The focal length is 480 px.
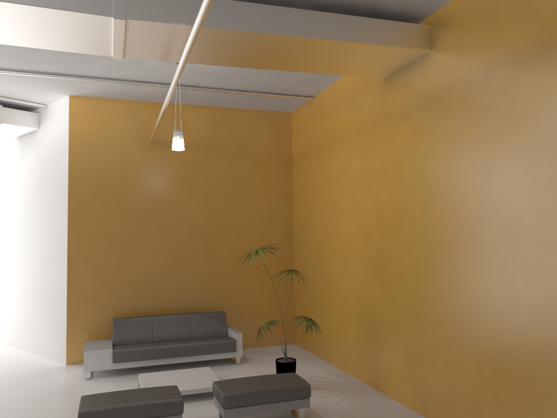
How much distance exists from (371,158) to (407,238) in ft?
4.42

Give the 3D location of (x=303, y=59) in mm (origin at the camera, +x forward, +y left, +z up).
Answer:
(5475, -281, 1695)

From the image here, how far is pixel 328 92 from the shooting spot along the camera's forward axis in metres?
7.89

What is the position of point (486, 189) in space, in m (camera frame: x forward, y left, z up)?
(4.58, -1.97, 0.18)

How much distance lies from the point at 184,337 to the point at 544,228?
5921mm

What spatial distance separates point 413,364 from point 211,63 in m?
4.20

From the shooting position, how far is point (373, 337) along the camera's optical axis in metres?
6.51

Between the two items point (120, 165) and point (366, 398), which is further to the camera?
point (120, 165)

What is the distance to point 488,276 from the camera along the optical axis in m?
4.54

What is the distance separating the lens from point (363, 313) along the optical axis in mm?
6784

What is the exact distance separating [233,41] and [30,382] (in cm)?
565

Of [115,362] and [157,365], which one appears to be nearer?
[115,362]

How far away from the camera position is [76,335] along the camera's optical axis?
8.01 metres

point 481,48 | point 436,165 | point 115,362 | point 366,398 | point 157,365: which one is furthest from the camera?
point 157,365

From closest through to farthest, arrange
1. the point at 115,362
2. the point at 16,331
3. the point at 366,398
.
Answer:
the point at 366,398
the point at 115,362
the point at 16,331

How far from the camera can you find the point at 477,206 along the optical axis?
15.4 ft

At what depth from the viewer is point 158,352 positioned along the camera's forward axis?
7366mm

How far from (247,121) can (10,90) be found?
402 cm

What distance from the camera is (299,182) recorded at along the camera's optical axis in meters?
9.10

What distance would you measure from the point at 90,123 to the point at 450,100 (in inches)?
235

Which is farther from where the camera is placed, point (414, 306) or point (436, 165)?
point (414, 306)

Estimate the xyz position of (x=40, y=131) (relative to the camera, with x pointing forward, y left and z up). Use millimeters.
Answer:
(8878, 4380, 1417)

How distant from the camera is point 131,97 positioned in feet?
27.4
